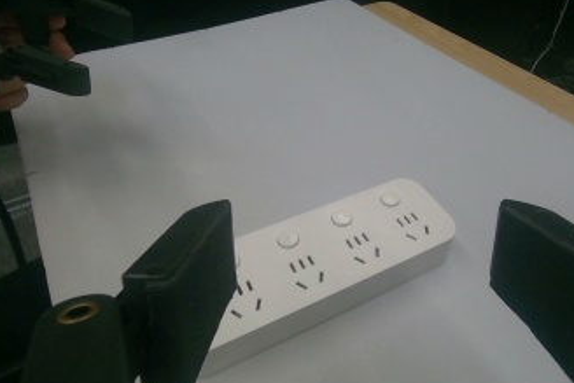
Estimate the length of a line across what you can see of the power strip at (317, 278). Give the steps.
Physical size ≈ 7.2 cm
Edge pixels: (289, 219), (334, 314)
Size in pixels = sqrt((334 - 289)^2 + (314 - 219)^2) = 105 px
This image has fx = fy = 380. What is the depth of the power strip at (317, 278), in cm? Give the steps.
Distance from the camera = focal length * physical size / size in pixels = 380 * 7.2 / 105 = 26.1 cm
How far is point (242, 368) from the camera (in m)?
0.23
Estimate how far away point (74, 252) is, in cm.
28.4
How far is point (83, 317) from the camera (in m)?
0.06
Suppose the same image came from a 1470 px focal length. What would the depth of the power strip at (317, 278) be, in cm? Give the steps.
Distance from the camera = focal length * physical size / size in pixels = 1470 * 7.2 / 105 = 100.8 cm
